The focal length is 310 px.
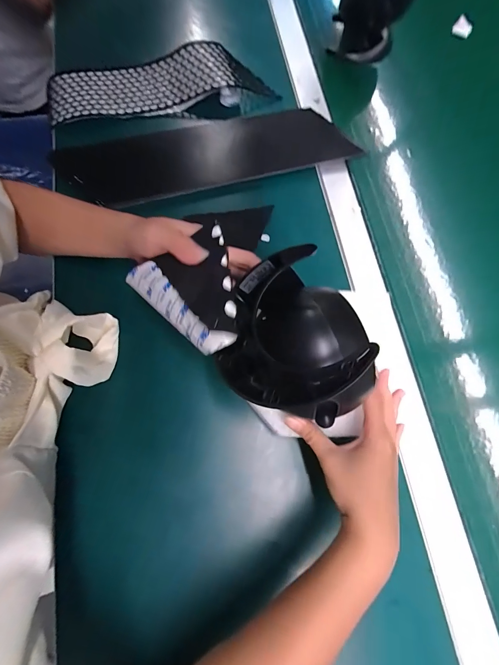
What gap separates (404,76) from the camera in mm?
558

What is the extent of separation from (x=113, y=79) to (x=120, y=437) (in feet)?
1.65

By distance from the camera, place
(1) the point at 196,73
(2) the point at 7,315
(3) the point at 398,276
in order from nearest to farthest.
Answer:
(2) the point at 7,315, (3) the point at 398,276, (1) the point at 196,73

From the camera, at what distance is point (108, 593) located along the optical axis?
269 mm

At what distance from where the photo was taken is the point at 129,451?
1.066ft

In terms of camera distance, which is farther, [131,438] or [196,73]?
[196,73]

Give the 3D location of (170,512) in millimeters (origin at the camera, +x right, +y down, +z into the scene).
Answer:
(-78, 179, 308)

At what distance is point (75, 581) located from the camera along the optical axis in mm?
268

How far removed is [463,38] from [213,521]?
0.83 m

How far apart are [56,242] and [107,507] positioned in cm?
27.4

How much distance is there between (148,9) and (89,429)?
751mm

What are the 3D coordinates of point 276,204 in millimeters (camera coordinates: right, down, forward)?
(36, -171, 413)

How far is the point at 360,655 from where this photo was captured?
294 mm

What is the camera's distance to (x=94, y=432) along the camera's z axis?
0.32 meters

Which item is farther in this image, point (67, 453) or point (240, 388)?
point (67, 453)

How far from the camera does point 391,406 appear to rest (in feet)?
1.02

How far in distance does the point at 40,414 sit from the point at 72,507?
3.78 inches

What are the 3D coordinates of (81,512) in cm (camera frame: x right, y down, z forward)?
(-15.7, 16.8, 28.9)

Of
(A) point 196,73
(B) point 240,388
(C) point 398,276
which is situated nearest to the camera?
(B) point 240,388

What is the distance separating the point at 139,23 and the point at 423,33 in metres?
0.52

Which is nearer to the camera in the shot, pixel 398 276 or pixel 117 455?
pixel 117 455

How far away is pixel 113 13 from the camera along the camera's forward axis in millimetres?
607

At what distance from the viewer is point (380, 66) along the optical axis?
52.4cm
